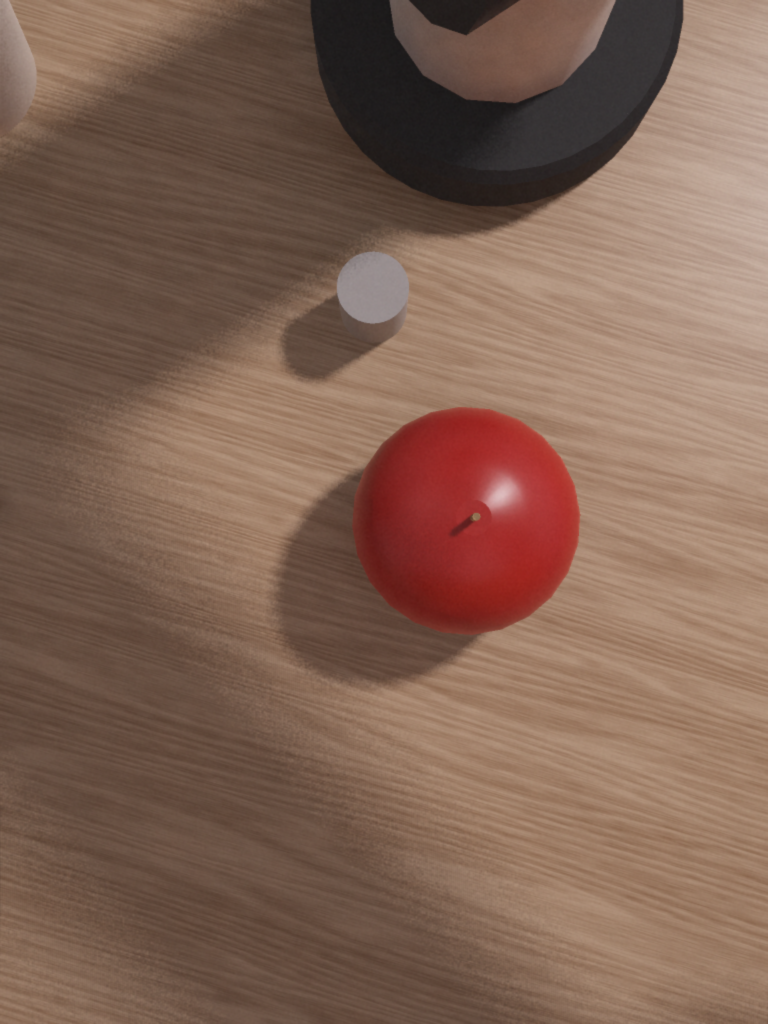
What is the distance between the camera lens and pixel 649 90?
0.419 meters

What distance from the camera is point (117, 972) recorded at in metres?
0.441

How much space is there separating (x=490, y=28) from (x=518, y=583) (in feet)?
0.604

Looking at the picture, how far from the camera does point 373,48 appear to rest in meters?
0.419

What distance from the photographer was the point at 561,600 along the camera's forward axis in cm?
44.7

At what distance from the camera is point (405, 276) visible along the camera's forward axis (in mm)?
413

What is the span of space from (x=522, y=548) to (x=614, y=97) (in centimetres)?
18.0

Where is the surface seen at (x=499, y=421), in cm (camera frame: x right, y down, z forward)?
(4.1, -3.2, 39.0)

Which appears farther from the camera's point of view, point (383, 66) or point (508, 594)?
point (383, 66)

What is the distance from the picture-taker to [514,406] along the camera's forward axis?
0.450 m

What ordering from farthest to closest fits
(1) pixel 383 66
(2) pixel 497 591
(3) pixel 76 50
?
(3) pixel 76 50
(1) pixel 383 66
(2) pixel 497 591

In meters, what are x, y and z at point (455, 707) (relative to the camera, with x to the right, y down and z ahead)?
(0.029, 0.079, 0.445)

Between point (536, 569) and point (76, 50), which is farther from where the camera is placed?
point (76, 50)

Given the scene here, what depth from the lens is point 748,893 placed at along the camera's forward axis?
443 millimetres

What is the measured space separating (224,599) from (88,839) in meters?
0.110

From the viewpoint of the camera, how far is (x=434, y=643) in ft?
1.464

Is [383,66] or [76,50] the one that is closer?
[383,66]

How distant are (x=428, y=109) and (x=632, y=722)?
0.831 ft

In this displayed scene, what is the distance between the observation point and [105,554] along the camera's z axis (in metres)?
0.447

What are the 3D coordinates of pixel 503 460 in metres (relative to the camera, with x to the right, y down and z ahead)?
(0.041, -0.018, 0.376)

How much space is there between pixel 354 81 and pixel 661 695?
10.60 inches

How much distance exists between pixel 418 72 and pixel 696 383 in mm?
165

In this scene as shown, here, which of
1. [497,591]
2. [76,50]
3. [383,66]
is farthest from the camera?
[76,50]
